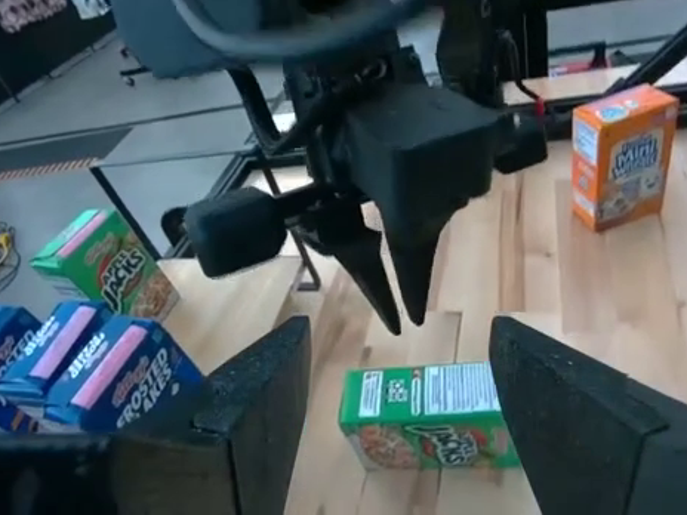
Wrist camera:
Find the offset of the box at 428,416 from the fingertip point, expressed in the gripper frame. Use a full sentence.
To land the fingertips on the box at 428,416, translate the gripper 1.3 inches to the right, 5.8 inches down and 6.1 inches forward.
